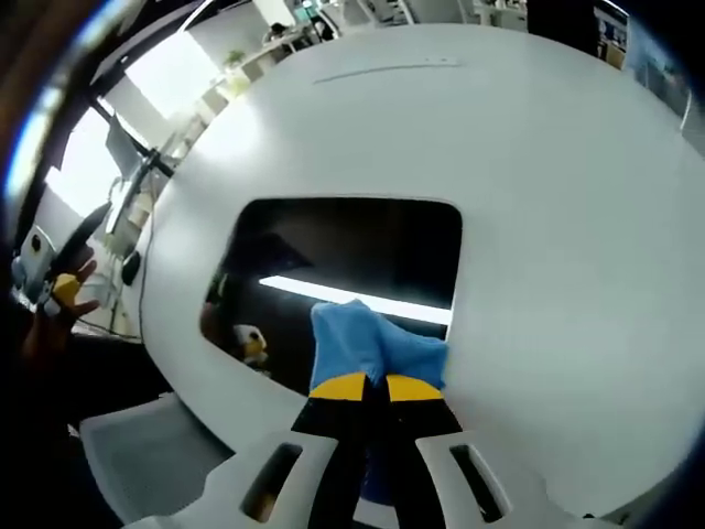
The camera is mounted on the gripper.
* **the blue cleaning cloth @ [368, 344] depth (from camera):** 11.4 centimetres
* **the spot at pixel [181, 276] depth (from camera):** 25.2 centimetres
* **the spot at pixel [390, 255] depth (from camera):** 16.0 centimetres
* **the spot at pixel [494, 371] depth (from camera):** 11.6 centimetres
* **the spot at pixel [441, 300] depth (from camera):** 13.8 centimetres
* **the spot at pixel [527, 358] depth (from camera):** 11.2 centimetres
